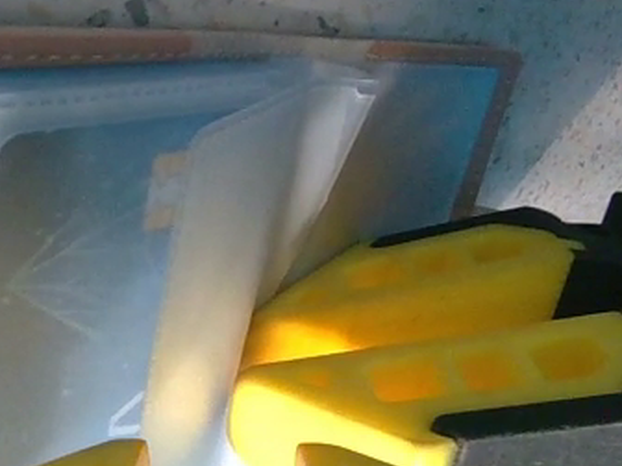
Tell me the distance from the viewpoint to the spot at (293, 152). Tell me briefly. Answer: The z-distance from the camera to the spot at (293, 152) is 0.124 metres.
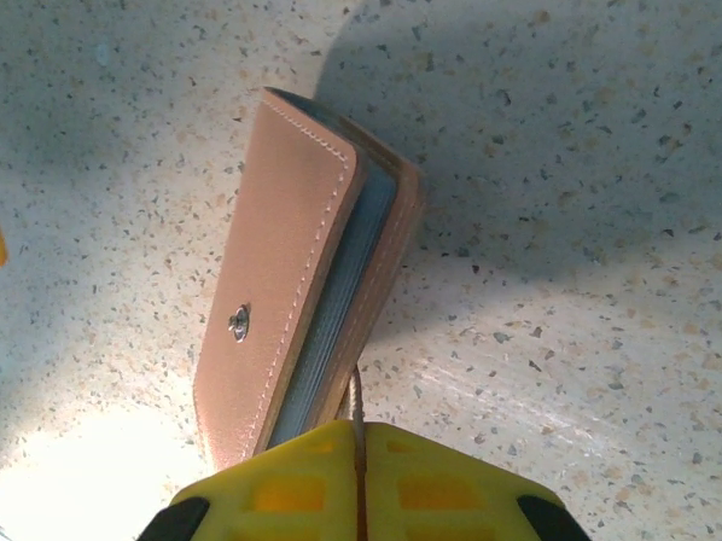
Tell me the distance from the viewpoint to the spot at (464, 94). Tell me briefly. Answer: The z-distance from the camera to the spot at (464, 94) is 0.124 metres.
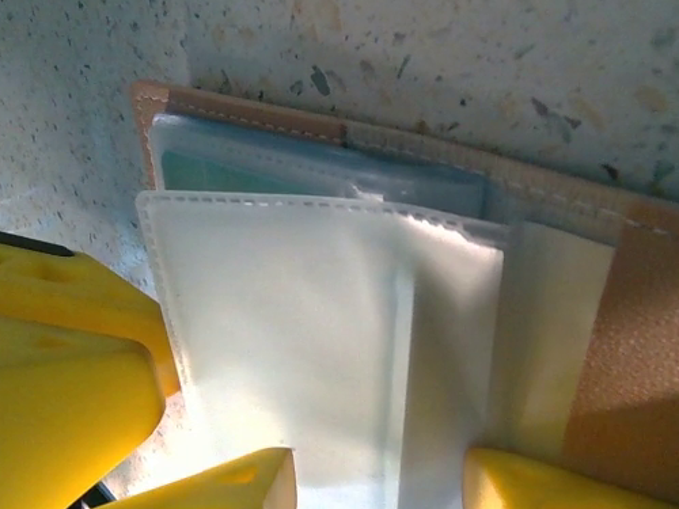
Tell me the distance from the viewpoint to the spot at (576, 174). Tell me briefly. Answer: The z-distance from the camera to the spot at (576, 174) is 0.064 metres.
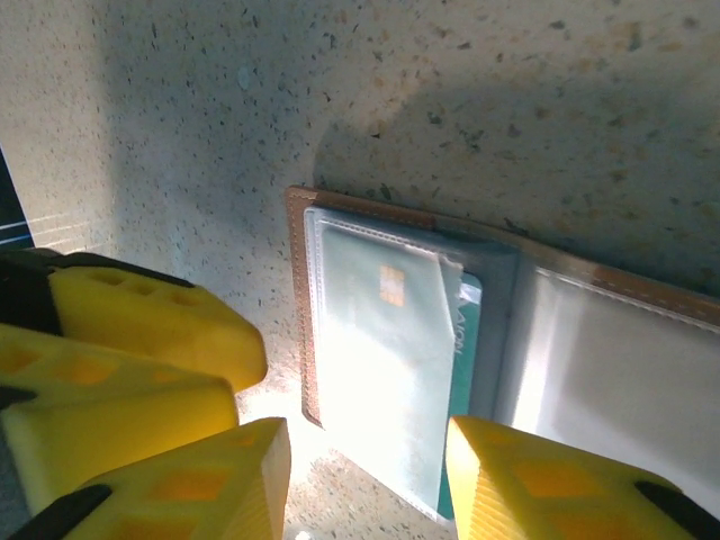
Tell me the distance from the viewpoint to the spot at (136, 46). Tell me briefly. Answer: The z-distance from the camera to the spot at (136, 46) is 0.200 metres.
